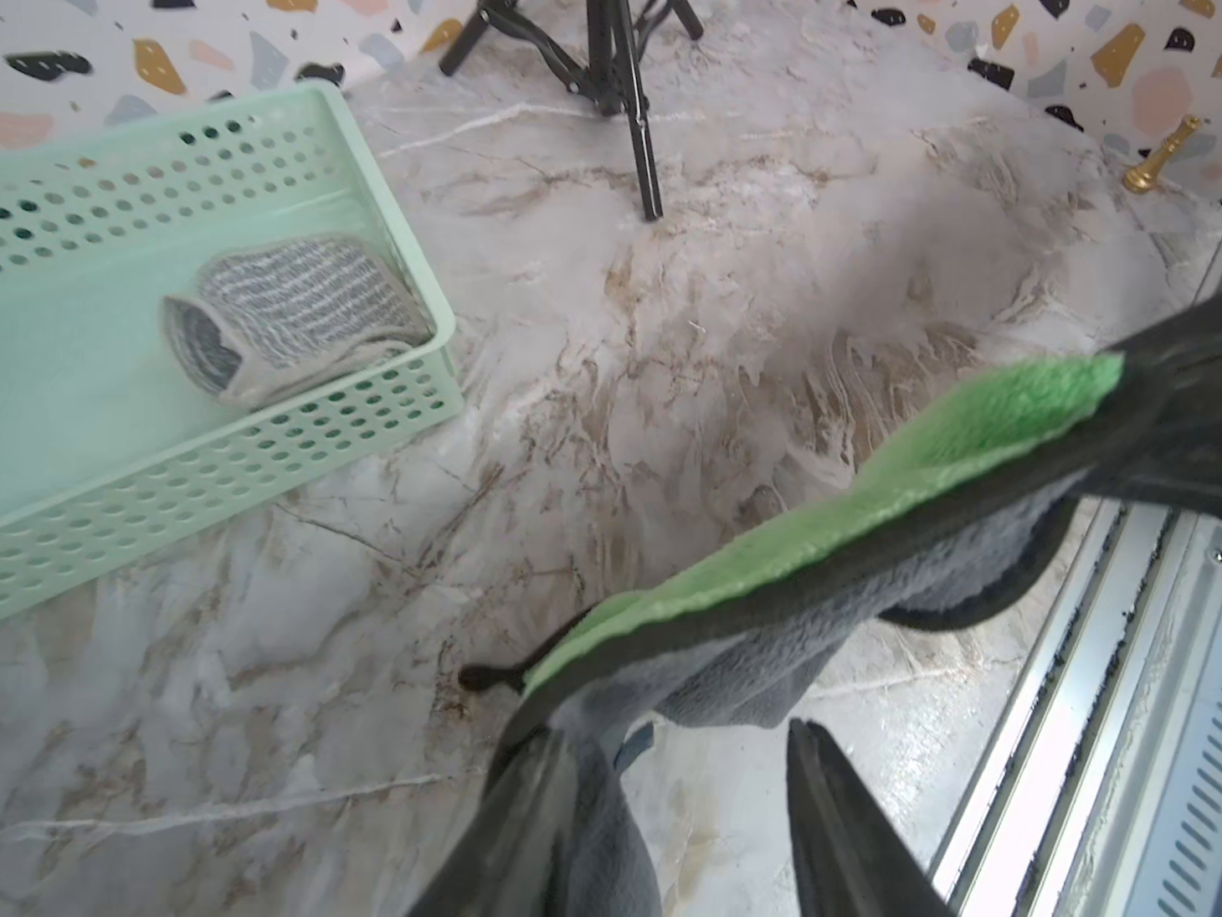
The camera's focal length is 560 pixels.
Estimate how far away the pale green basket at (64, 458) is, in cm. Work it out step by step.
Physical size ≈ 25.1 cm
Opposite edges: (22, 152), (190, 533)
Size in the image = sqrt((190 - 22)^2 + (533 - 152)^2) = 416 px
Depth = focal length * physical size / size in the image = 560 * 25.1 / 416 = 33.8 cm
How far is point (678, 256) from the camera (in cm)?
47.0
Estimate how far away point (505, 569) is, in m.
0.342
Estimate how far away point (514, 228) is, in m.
0.466
